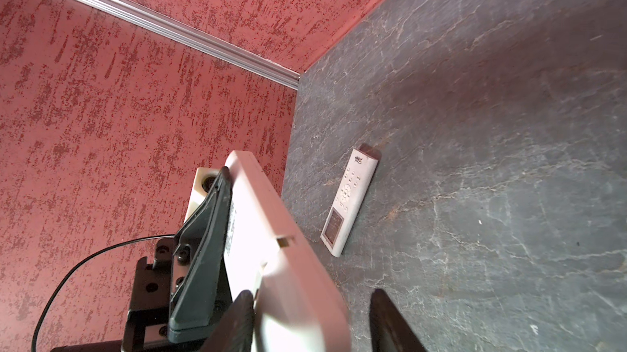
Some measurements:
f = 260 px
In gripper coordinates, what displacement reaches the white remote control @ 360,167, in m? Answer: 0.08 meters to the right, 0.10 meters down, 0.28 meters forward.
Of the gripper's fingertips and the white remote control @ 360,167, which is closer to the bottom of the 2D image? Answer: The gripper's fingertips.
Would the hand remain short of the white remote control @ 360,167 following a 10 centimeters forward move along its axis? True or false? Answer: True.
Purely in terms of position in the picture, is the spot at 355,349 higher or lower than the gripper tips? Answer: Lower.
